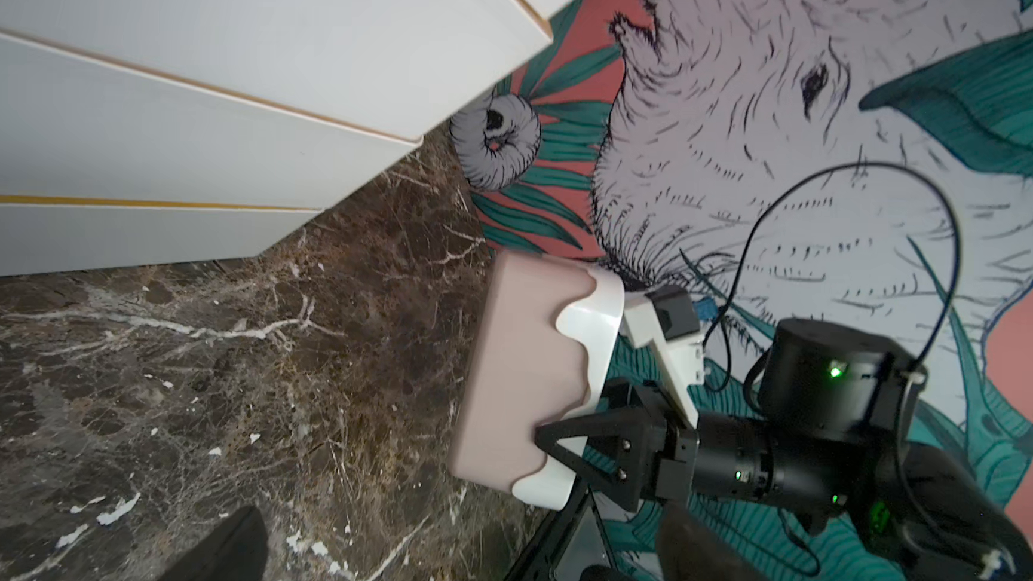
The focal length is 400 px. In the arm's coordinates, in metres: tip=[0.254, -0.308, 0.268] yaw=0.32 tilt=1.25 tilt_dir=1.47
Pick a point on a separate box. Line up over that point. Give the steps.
Separate box: at (514, 372)
Where the gripper would land: (115, 558)
Offset right in the image ≈ 0.154 m
Offset up in the image ≈ 0.109 m
Image right, in the arm's axes = (cos(yaw), sin(yaw)) = (cos(0.32), sin(0.32)) = (0.949, 0.315)
Image up, in the arm's axes = (-sin(yaw), cos(yaw)) = (-0.315, 0.949)
Move = offset right · image right + offset up · image up = 0.154 · (0.949, 0.315) + 0.109 · (-0.315, 0.949) = (0.112, 0.152) m
New position = tip + move = (0.254, -0.308) + (0.112, 0.152) = (0.366, -0.156) m
Distance to move = √(0.112² + 0.152²) = 0.189 m
Lined up before moving (within 0.02 m)? 0.189 ≥ 0.02, so no
